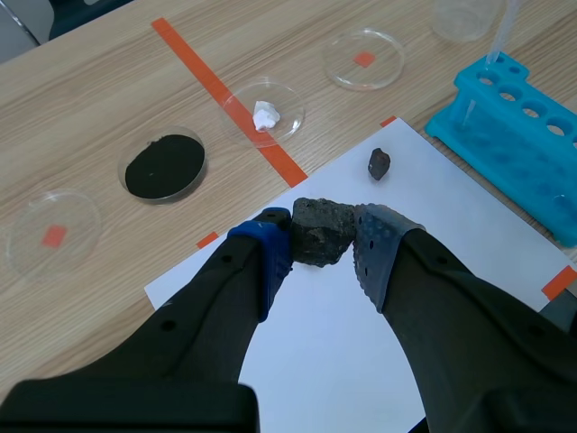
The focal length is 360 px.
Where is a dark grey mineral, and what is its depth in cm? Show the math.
Position in the image: (318, 232)
Edges: (291, 231), (356, 234)
Span in pixels = sqrt((356 - 291)^2 + (234 - 231)^2) = 65 px
Physical span: about 2.6 cm
Distance from the camera = focal length * physical span / span in pixels = 360 * 2.6 / 65 = 14.4 cm
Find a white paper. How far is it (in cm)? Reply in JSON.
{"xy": [343, 360], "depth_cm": 26.8}
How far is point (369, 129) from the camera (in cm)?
36.2
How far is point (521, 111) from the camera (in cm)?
26.9
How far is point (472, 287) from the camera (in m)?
0.085
